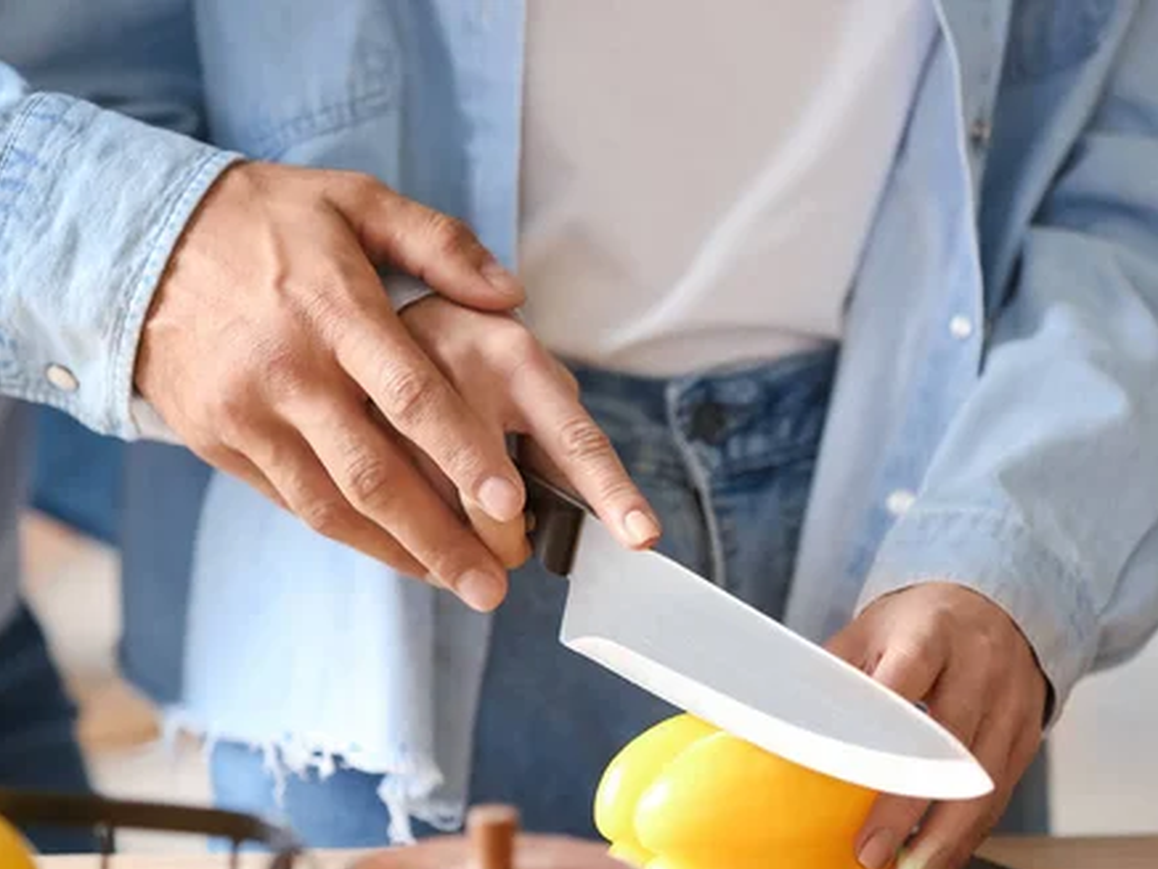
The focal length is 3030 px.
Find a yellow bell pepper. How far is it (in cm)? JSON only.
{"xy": [732, 835], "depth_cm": 114.6}
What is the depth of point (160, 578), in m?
1.456
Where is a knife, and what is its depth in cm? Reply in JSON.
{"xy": [735, 661], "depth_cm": 114.8}
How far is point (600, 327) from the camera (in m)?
1.354
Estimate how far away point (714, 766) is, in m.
1.156
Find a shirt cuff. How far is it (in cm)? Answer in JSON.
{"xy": [75, 258], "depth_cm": 120.9}
